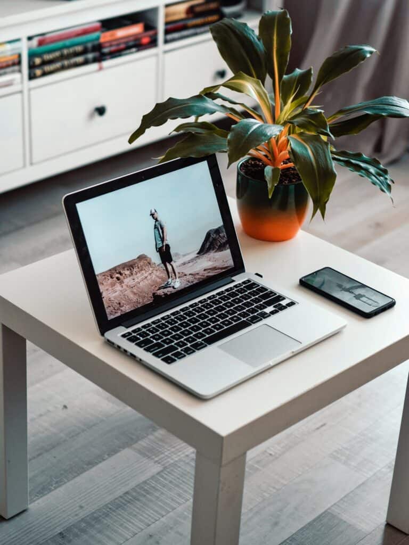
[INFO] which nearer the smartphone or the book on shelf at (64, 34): the smartphone
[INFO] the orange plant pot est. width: 0.12 meters
